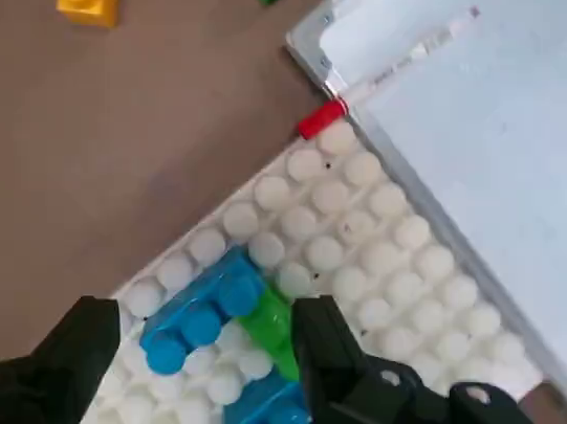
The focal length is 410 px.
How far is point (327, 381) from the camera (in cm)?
9.6
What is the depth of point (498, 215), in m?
0.32
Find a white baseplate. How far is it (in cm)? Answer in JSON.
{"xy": [326, 224], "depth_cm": 31.0}
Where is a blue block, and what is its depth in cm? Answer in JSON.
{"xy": [227, 290], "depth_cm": 26.8}
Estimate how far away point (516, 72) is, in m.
0.32
